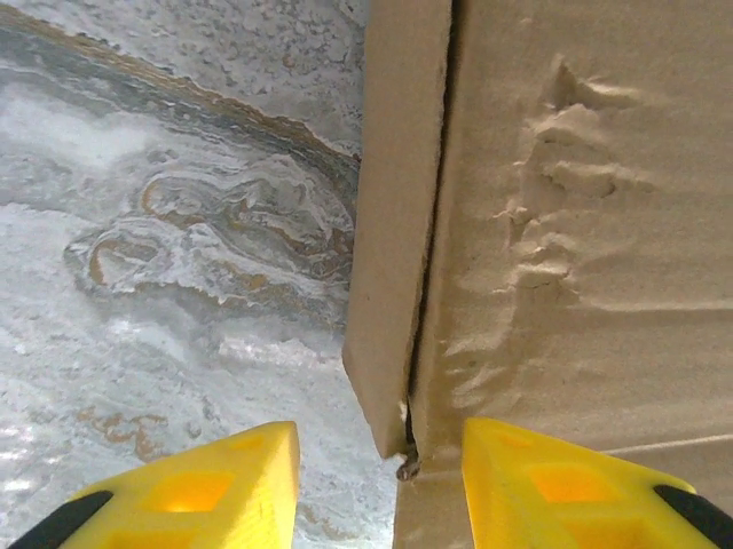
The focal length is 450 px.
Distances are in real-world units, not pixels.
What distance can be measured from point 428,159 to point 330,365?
3.76 inches

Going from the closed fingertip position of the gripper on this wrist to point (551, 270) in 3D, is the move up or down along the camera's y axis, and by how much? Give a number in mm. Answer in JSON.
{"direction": "up", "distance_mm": 36}

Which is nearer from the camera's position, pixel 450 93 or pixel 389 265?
pixel 450 93

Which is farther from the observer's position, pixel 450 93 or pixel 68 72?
pixel 68 72

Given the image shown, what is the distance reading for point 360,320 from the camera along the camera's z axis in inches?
5.19

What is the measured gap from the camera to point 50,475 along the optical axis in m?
0.155

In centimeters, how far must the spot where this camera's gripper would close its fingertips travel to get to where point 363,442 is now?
8.9

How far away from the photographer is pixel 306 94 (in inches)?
4.82

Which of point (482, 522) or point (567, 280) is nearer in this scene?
point (482, 522)

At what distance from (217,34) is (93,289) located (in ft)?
0.266

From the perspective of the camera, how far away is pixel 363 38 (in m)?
0.120

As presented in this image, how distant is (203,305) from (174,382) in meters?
0.031

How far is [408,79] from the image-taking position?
0.093m

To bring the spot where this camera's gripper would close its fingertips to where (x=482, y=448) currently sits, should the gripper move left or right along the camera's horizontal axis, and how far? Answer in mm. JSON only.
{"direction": "right", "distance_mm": 18}

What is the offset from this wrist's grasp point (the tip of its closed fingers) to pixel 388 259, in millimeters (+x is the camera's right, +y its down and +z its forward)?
(3, -39, 14)

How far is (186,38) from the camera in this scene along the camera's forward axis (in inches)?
4.40

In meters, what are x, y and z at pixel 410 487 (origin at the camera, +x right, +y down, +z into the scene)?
(0.009, 0.049, 0.104)

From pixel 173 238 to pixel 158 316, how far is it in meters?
0.027

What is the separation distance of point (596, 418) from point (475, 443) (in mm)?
56

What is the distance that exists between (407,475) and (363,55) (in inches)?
4.24

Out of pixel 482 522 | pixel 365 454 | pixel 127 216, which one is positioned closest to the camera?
pixel 482 522

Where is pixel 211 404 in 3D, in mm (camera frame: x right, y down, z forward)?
(-56, 45, 156)

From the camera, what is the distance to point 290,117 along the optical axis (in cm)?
12.4

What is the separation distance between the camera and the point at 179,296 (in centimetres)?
13.9

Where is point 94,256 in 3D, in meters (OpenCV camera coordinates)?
(-0.080, -0.005, 0.129)

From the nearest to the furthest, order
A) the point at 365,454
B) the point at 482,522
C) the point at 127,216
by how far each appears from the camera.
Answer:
the point at 482,522, the point at 127,216, the point at 365,454

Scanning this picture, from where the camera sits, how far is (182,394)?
0.153m
